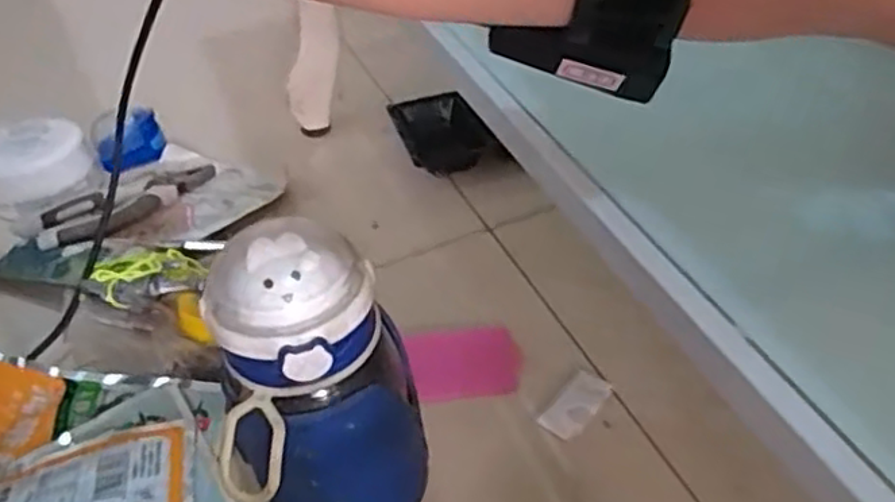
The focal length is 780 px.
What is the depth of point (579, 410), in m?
0.50
